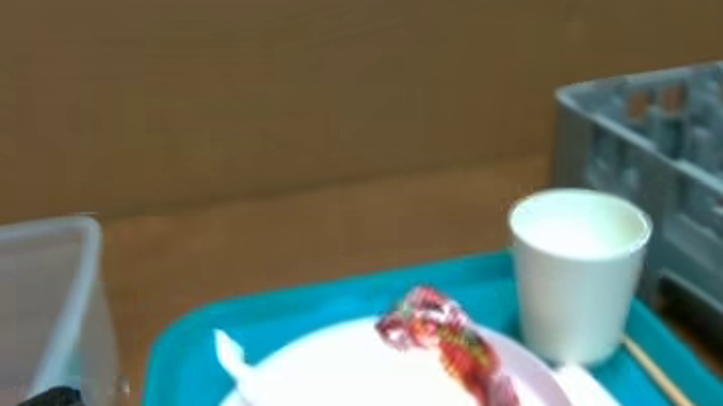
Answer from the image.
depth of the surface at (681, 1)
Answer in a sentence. The range from the camera to the surface at (681, 1) is 631 mm.
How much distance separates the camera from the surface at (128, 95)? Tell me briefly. The surface at (128, 95) sits 567 mm from the camera.
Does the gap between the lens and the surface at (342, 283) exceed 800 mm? Nope.
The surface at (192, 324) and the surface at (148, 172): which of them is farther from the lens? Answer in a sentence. Of the surface at (192, 324) and the surface at (148, 172), the one sitting further away is the surface at (148, 172).
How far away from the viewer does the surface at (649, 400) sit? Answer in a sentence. The z-distance from the camera to the surface at (649, 400) is 348 mm.
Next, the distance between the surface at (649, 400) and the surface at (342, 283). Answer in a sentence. The actual distance between the surface at (649, 400) and the surface at (342, 283) is close to 207 mm.
